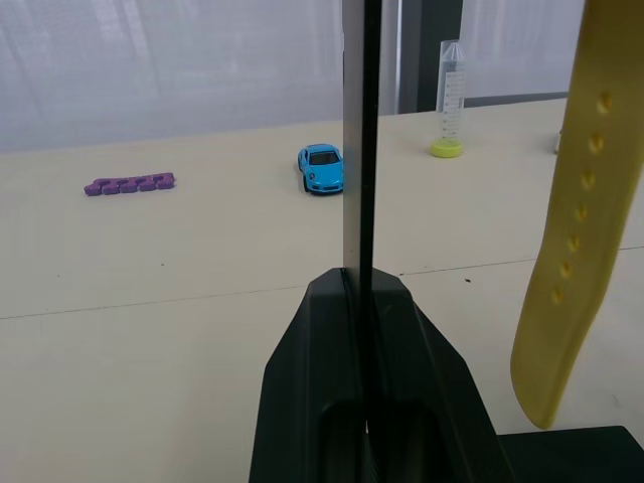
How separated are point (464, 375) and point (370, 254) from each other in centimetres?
2.6

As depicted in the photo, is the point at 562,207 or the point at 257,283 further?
the point at 257,283

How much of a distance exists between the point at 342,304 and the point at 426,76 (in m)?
0.740

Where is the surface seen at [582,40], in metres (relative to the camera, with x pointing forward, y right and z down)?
(0.067, 0.046, -0.035)

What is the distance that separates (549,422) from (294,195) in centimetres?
31.3

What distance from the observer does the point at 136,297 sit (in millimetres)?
262

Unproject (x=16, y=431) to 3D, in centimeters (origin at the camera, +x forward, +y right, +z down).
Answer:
(18.1, -14.0, 8.8)

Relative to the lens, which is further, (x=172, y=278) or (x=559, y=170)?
(x=172, y=278)

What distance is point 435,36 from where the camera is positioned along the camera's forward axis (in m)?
0.683

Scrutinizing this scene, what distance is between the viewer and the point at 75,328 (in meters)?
0.240

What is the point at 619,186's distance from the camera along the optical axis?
6.6 cm

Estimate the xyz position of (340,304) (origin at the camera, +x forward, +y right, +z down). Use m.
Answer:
(0.074, 0.004, 0.012)

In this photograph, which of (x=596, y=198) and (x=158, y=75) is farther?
(x=158, y=75)

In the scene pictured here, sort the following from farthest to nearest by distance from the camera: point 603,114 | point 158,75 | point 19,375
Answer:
1. point 158,75
2. point 19,375
3. point 603,114

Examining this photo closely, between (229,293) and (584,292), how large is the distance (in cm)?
21.4

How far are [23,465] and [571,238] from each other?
0.220m

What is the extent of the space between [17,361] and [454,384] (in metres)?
0.252

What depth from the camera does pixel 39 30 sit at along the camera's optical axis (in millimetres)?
666

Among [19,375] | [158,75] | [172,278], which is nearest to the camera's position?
[19,375]

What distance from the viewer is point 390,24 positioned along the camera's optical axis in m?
0.749

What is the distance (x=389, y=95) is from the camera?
816 mm

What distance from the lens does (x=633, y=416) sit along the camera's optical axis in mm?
163

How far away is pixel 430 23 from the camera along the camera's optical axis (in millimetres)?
673
